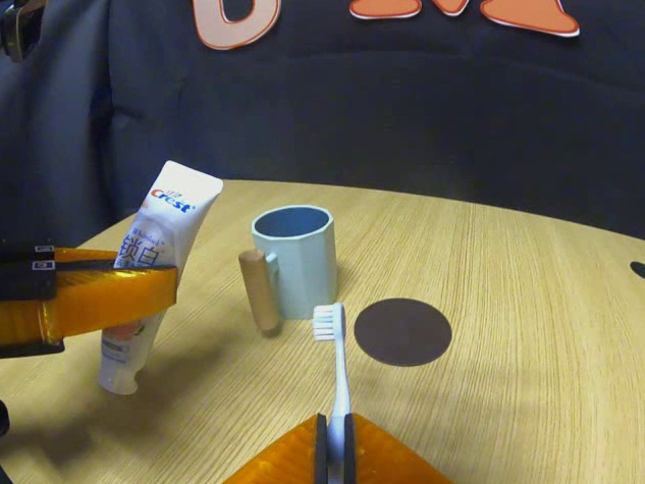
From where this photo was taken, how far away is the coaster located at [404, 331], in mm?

Around 264 mm.

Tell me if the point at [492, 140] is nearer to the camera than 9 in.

No.

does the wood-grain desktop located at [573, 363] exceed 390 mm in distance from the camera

No.

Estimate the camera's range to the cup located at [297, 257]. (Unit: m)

Around 0.261 m.

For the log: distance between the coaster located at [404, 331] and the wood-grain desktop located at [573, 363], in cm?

Around 16.2 cm.

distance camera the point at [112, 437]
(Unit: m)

Around 0.174 m.

